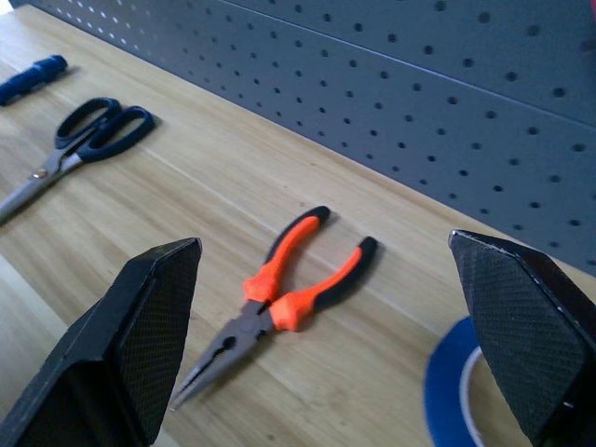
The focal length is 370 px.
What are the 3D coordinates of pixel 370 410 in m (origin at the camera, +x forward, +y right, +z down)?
(0.196, 0.041, 0.101)

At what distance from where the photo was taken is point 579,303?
0.064 meters

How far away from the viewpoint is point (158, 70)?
0.410 meters

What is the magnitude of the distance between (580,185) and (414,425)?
0.552ft

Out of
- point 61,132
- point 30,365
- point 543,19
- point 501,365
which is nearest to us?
point 501,365

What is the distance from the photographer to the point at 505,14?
18.3cm

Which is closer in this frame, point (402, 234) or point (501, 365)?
point (501, 365)

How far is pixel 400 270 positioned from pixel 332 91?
0.472ft

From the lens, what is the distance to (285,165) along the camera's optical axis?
31.0 cm

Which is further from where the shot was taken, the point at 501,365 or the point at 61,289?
the point at 61,289

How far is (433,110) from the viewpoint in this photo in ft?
0.795

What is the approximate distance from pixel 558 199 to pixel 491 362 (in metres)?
0.196

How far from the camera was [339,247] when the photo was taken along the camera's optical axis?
0.259 metres

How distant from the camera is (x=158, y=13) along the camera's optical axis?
1.177 feet

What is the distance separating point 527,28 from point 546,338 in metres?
0.179

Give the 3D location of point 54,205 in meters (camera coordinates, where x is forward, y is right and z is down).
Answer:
(0.295, -0.193, -0.014)

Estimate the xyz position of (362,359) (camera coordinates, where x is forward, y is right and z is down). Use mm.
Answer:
(212, 40, 79)

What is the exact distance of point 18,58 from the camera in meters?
0.440

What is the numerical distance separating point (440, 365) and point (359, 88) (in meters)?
0.191

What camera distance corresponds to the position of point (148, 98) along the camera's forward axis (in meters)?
0.377

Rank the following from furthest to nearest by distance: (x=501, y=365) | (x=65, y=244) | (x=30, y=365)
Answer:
(x=65, y=244)
(x=30, y=365)
(x=501, y=365)

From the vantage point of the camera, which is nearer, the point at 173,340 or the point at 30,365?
the point at 173,340

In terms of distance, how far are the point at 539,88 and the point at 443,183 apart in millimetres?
91
